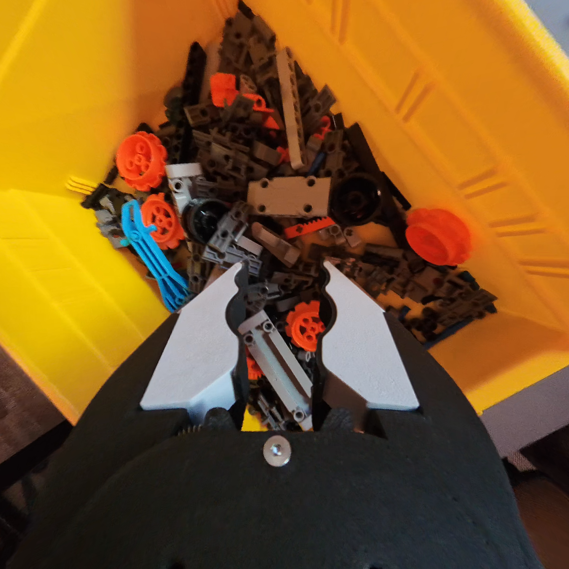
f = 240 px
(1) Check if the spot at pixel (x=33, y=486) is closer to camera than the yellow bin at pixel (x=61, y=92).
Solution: nope
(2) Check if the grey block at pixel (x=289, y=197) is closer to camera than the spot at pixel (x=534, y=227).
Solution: nope
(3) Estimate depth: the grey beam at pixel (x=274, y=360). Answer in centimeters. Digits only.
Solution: 16.9
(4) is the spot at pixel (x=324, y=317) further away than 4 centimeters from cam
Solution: yep
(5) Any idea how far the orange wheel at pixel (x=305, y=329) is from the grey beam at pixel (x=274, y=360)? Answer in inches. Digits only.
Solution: 1.2
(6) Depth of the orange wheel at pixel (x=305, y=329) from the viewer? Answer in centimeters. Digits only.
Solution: 17.3
